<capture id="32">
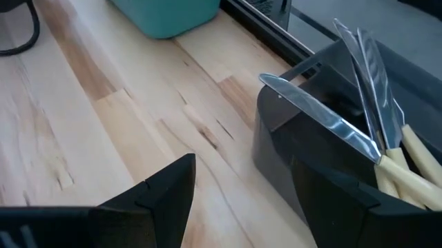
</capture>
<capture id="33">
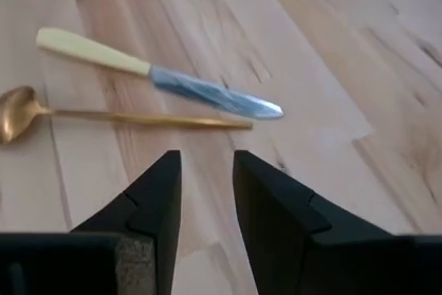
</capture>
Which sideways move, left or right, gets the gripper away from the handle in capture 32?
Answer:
Left
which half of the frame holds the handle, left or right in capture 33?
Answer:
Left
